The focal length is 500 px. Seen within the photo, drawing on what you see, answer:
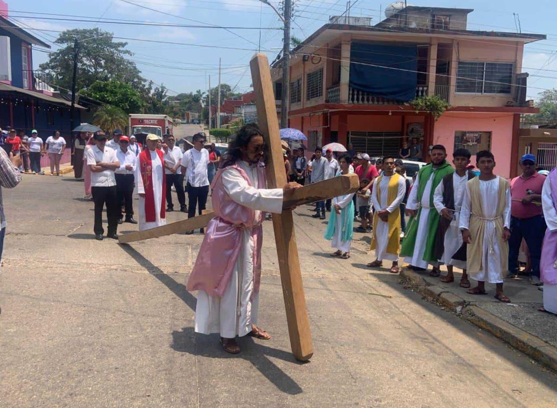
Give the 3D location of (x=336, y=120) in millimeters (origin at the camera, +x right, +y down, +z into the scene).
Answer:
(2715, -3947, 23552)

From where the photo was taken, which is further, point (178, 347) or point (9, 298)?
point (9, 298)

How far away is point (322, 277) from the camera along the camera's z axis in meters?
6.79

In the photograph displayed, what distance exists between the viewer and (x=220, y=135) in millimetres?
65796

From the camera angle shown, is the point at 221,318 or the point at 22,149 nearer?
the point at 221,318

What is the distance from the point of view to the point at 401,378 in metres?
3.72

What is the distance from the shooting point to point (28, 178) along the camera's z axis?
1666 cm

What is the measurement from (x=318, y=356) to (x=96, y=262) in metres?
3.54

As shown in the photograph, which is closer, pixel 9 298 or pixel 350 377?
pixel 350 377

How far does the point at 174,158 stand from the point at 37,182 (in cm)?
703

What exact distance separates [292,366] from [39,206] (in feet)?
28.9

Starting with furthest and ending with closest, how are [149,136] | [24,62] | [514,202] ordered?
[24,62] > [149,136] > [514,202]

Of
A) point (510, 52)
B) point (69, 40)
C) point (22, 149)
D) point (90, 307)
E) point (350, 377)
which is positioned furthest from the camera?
point (69, 40)

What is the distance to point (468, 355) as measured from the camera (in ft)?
14.4

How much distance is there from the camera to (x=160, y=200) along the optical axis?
8236 millimetres

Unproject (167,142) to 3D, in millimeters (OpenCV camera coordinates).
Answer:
(-2443, -1351, 10935)

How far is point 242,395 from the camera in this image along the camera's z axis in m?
3.30

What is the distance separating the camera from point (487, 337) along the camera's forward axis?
4.93 metres

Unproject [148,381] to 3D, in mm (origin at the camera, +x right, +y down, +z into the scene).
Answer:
(-879, 1202, 3381)

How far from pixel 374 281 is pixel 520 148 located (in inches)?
850

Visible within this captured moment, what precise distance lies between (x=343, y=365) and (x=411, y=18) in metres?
23.2

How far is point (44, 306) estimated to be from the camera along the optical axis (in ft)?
15.2

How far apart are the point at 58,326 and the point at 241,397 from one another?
1.87m
